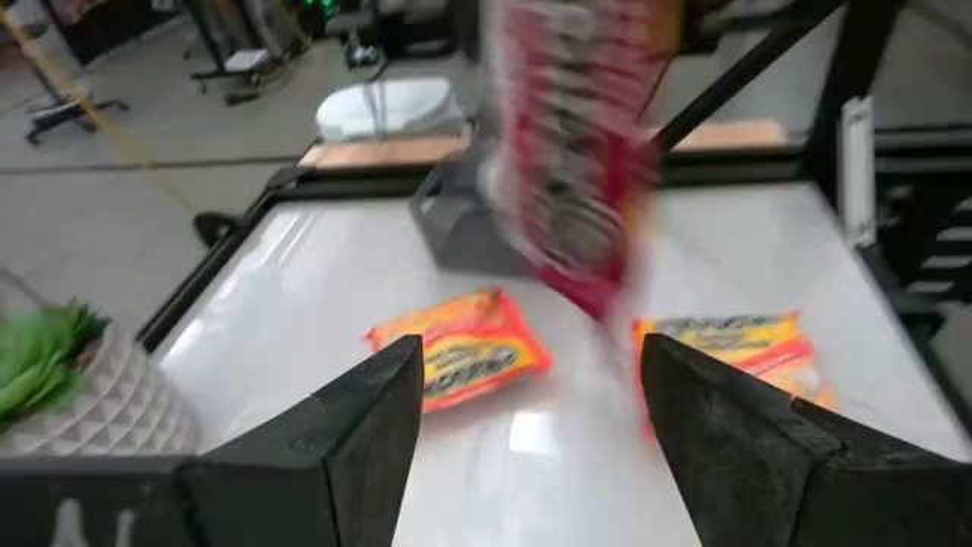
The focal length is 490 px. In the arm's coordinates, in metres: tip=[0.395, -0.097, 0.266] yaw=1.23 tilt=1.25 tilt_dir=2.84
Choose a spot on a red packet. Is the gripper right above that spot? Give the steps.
Red packet: at (577, 145)
Going straight down, the gripper lands at: (535, 363)
Error right in the image ≈ 0.010 m
Error up in the image ≈ 0.004 m
Image right, in the arm's axes = (cos(yaw), sin(yaw)) = (cos(1.23), sin(1.23)) = (0.334, 0.942)
Image up, in the arm's axes = (-sin(yaw), cos(yaw)) = (-0.942, 0.334)
Move = error right · image right + error up · image up = 0.010 · (0.334, 0.942) + 0.004 · (-0.942, 0.334) = (0.000, 0.011) m
Target = tip + move = (0.395, -0.097) + (0.000, 0.011) = (0.395, -0.086) m
Distance to move = √(0.000² + 0.011²) = 0.011 m
Lined up (within 0.02 m)? 0.011 < 0.02, so yes
